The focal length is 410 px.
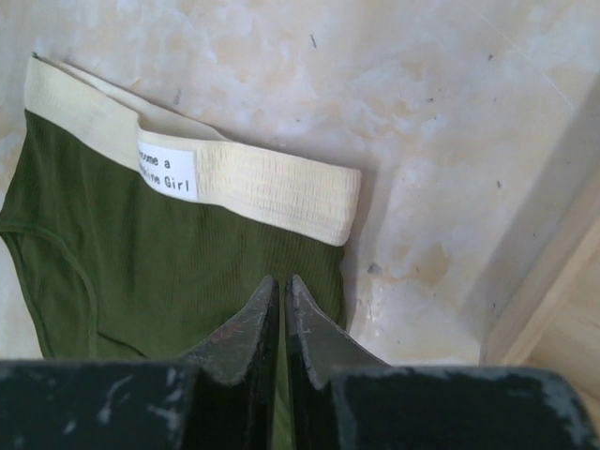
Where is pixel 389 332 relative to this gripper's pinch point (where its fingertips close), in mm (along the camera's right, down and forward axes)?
(51, 32, 54)

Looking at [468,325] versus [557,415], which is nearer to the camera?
[557,415]

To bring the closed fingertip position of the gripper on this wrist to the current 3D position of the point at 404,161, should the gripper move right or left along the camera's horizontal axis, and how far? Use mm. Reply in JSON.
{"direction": "right", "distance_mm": 55}

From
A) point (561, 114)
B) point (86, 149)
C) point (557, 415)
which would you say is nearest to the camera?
point (557, 415)

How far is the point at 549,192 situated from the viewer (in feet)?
0.55

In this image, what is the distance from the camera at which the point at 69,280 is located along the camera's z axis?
298 mm

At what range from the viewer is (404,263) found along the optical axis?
0.20 m

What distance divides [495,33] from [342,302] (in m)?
0.14

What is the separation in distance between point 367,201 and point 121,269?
0.18 meters

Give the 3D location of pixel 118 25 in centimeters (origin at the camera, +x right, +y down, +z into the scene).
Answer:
(-11.7, -12.9, 25.9)

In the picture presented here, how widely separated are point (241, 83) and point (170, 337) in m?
0.16

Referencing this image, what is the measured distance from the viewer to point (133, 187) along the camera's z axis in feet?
0.86

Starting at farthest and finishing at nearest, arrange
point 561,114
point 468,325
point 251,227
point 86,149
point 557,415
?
1. point 86,149
2. point 251,227
3. point 468,325
4. point 561,114
5. point 557,415

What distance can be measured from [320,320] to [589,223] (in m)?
0.09

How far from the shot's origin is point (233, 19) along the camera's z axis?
223 millimetres

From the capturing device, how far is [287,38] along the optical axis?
211 millimetres

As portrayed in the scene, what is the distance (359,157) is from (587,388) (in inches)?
5.49

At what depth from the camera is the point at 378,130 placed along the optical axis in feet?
0.64

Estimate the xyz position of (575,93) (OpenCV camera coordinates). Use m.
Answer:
(0.110, -0.053, 0.162)

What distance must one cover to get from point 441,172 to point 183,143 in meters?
0.13

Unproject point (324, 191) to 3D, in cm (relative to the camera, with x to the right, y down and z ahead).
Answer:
(1.2, -1.7, 20.7)

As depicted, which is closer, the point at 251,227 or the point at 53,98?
the point at 251,227

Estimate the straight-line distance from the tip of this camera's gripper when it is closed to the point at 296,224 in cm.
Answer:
7.2

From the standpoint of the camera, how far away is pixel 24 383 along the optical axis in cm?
3.2

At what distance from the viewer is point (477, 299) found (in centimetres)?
18.4

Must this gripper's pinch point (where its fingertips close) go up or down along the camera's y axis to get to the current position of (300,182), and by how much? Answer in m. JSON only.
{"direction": "up", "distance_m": 0.044}
